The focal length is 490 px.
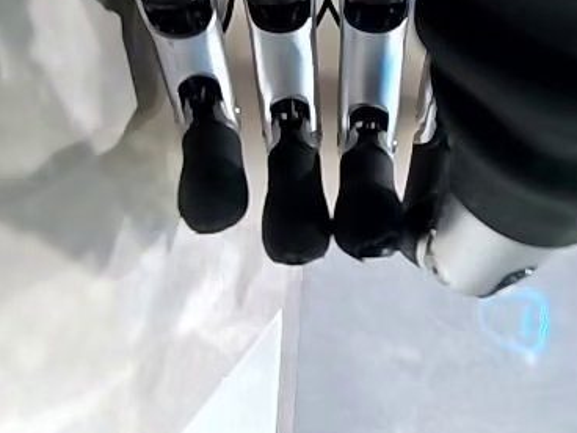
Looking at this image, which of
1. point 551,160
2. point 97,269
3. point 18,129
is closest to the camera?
point 551,160

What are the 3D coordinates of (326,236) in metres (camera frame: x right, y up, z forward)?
(0.010, -0.005, 0.130)

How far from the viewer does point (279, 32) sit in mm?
118

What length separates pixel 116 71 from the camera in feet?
0.374

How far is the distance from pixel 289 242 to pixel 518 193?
2.65 inches

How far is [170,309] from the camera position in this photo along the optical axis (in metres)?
0.162

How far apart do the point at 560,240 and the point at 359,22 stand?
2.53 inches

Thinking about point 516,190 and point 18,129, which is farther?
point 18,129

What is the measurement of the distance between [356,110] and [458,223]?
0.051 m

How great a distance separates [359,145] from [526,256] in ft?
0.188

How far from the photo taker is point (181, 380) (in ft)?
0.598

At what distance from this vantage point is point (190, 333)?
7.22 inches

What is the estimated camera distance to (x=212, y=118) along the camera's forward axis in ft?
0.416

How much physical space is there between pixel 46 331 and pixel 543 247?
9.7cm

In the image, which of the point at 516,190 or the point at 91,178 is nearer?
the point at 516,190

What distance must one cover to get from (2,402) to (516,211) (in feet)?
0.318

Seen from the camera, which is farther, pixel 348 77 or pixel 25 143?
pixel 348 77

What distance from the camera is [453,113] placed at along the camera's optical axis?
2.70 inches

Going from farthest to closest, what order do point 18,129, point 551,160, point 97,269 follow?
point 97,269, point 18,129, point 551,160

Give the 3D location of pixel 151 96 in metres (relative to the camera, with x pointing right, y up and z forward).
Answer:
(-0.037, 0.032, 0.131)

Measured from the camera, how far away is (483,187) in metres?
0.072

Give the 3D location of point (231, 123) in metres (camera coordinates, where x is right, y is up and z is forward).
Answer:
(-0.016, 0.026, 0.131)

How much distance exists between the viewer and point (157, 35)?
0.366 ft
